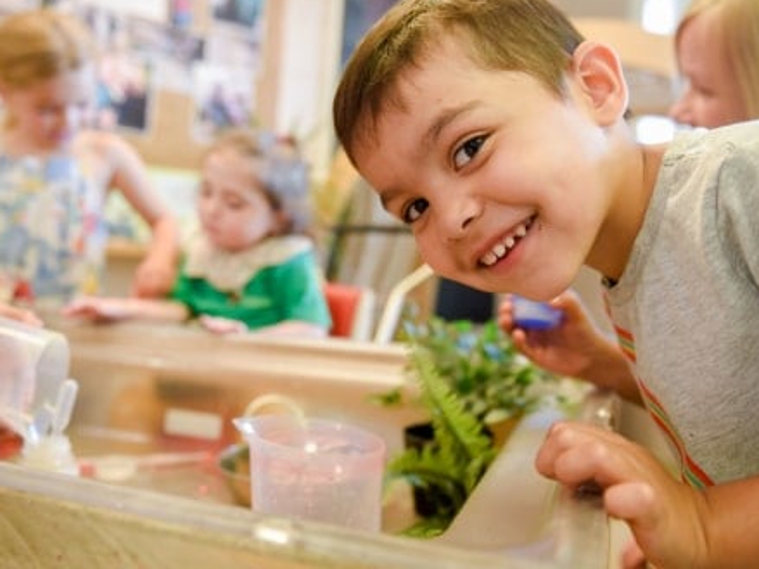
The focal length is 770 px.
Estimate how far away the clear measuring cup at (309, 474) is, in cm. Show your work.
Edges: (250, 471), (384, 471)
Real size: about 10.6 cm
Apparent size = 384 - 250 = 134 px
Distance from the camera = focal length * real size / apparent size = 770 * 10.6 / 134 = 60.9 cm
